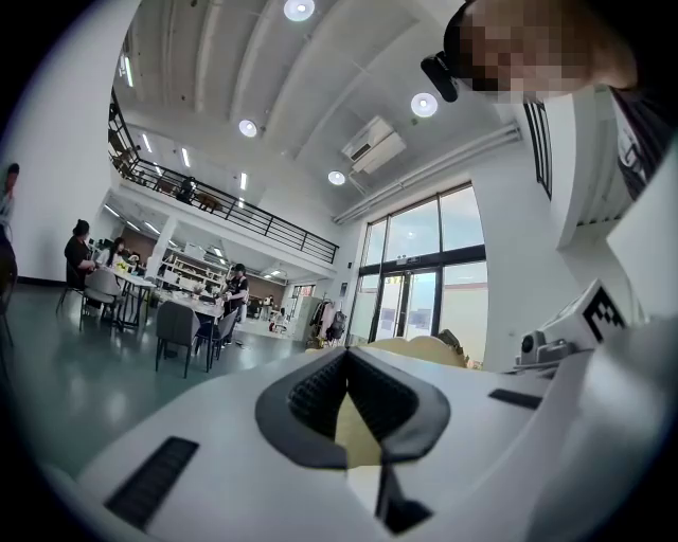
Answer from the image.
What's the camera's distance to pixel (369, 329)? ~3.995 m
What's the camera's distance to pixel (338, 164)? ~4.772 m
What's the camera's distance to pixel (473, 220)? ~2.635 m
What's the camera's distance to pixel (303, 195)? ~5.504 m
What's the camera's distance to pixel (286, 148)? ~4.581 m
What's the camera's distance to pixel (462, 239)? ~2.738 m
